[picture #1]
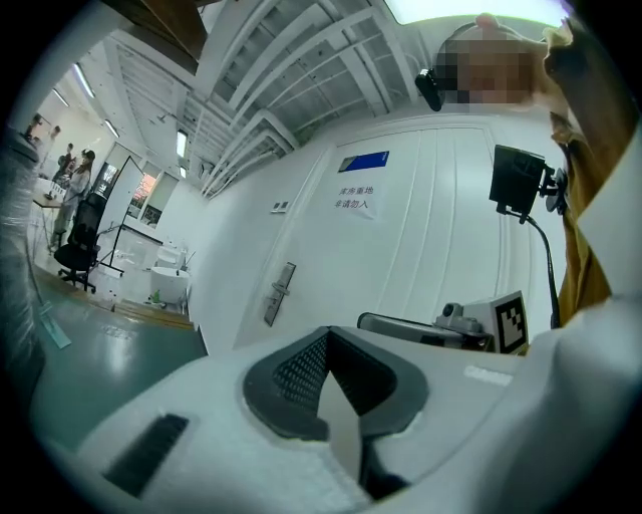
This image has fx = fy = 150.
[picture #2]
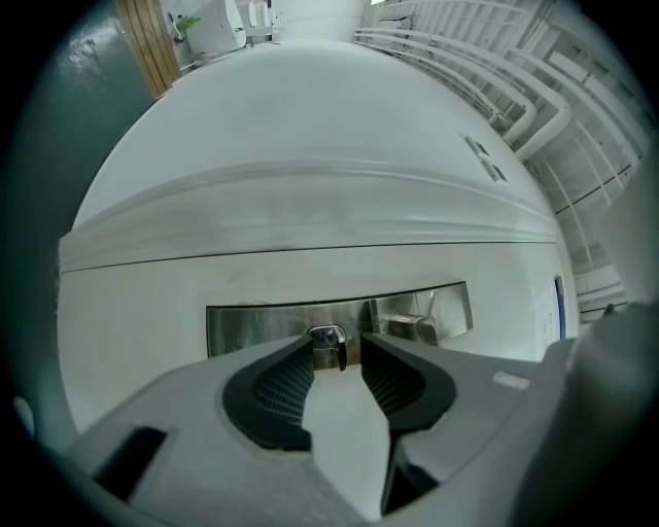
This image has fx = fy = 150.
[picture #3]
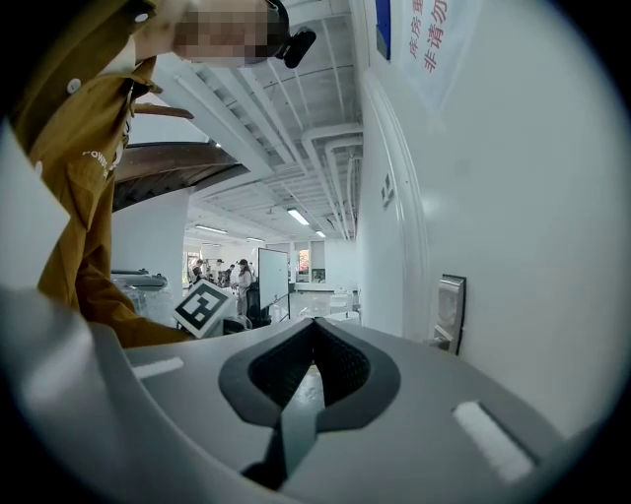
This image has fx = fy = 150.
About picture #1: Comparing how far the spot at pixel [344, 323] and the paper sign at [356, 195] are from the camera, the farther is the paper sign at [356, 195].
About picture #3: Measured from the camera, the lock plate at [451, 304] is 200 millimetres away.
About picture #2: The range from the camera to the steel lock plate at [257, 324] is 123 millimetres.
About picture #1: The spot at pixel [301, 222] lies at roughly 851 millimetres from the camera.
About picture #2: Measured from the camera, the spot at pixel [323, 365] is 127 millimetres away.
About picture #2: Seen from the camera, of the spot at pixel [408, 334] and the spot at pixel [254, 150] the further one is the spot at pixel [254, 150].
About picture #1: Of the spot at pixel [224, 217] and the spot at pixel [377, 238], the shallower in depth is the spot at pixel [377, 238].
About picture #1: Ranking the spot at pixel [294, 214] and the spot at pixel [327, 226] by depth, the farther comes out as the spot at pixel [294, 214].
